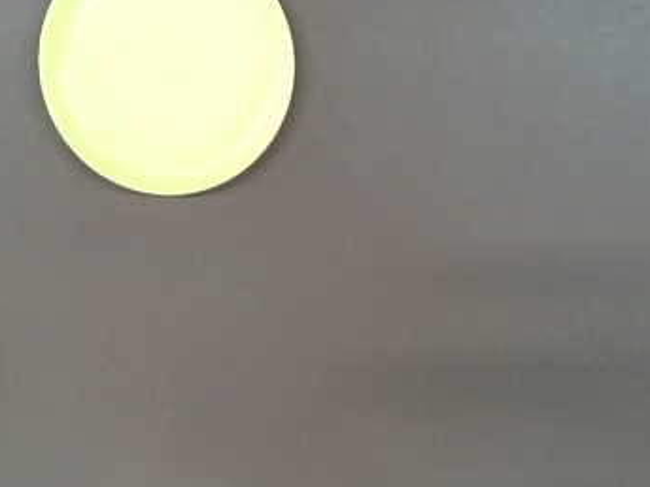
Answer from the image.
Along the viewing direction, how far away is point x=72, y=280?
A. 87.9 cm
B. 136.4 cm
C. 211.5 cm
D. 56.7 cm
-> D
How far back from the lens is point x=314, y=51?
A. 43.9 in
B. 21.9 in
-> B
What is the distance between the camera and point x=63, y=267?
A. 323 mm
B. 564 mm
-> B
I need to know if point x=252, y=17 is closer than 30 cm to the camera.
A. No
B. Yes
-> A
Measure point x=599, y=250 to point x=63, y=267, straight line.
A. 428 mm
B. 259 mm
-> A
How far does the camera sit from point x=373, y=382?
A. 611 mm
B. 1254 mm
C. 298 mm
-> A
